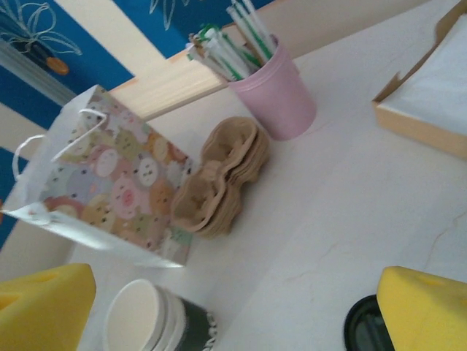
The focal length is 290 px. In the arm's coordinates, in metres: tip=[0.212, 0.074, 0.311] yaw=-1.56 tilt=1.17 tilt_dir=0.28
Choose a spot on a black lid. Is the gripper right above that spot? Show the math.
Black lid: at (365, 332)
Going straight down, the gripper lands: below the image
Gap right in the image ≈ -0.009 m
Gap up in the image ≈ 0.015 m
Image right, in the arm's axes = (cos(yaw), sin(yaw)) = (cos(-1.56), sin(-1.56)) = (0.011, -1.000)
Image up, in the arm's axes = (-sin(yaw), cos(yaw)) = (1.000, 0.011)
Move = gap right * image right + gap up * image up = -0.009 * (0.011, -1.000) + 0.015 * (1.000, 0.011) = (0.015, 0.009) m
New position = tip + move = (0.212, 0.074) + (0.015, 0.009) = (0.227, 0.083) m
Distance to move = sqrt(0.015^2 + 0.009^2) = 0.017 m
Lined up (within 0.02 m)? 0.017 < 0.02, so yes
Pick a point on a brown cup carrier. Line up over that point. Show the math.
Brown cup carrier: at (214, 204)
Going straight down, the gripper lands: below the image
Gap right in the image ≈ -0.175 m
Gap up in the image ≈ 0.193 m
Image right, in the arm's axes = (cos(yaw), sin(yaw)) = (cos(-1.56), sin(-1.56)) = (0.011, -1.000)
Image up, in the arm's axes = (-sin(yaw), cos(yaw)) = (1.000, 0.011)
Move = gap right * image right + gap up * image up = -0.175 * (0.011, -1.000) + 0.193 * (1.000, 0.011) = (0.191, 0.177) m
New position = tip + move = (0.212, 0.074) + (0.191, 0.177) = (0.403, 0.251) m
Distance to move = sqrt(0.191^2 + 0.177^2) = 0.260 m
Lined up already (within 0.02 m)? 0.260 >= 0.02, so no
